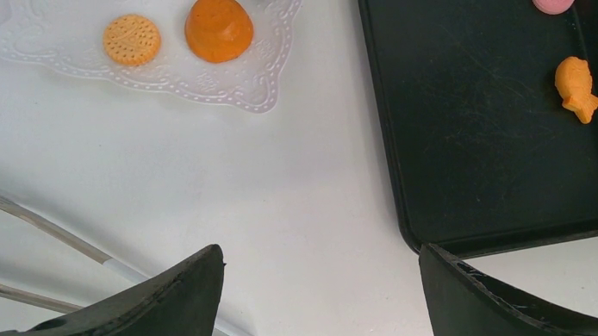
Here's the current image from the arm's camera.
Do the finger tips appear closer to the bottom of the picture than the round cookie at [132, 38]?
yes
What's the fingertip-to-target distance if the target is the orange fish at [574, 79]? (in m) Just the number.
0.339
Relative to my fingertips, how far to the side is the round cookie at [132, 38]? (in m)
left: 0.170
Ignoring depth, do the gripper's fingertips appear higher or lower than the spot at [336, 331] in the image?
higher
